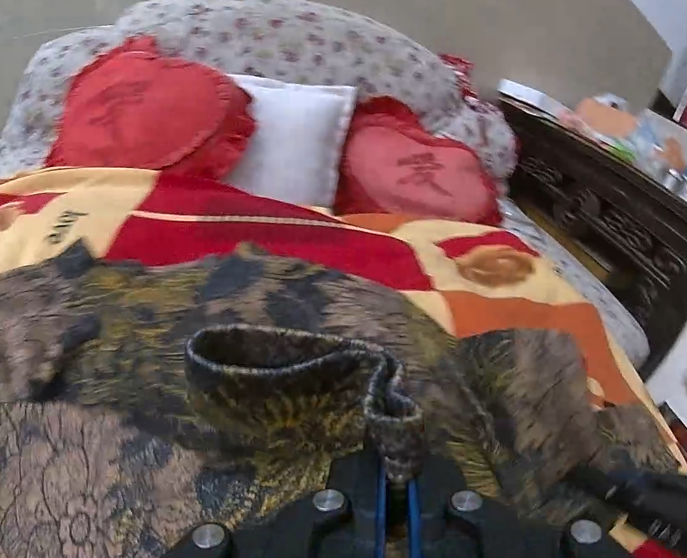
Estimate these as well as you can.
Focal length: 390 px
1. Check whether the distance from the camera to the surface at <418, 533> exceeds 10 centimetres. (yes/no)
No.
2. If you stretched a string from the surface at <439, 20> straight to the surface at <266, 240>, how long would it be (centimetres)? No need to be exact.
113 centimetres.
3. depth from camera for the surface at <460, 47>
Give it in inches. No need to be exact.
44 inches.
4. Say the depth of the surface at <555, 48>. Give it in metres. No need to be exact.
1.17 metres.
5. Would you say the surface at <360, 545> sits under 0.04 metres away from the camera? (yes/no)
No.
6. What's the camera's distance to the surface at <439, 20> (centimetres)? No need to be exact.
104 centimetres.
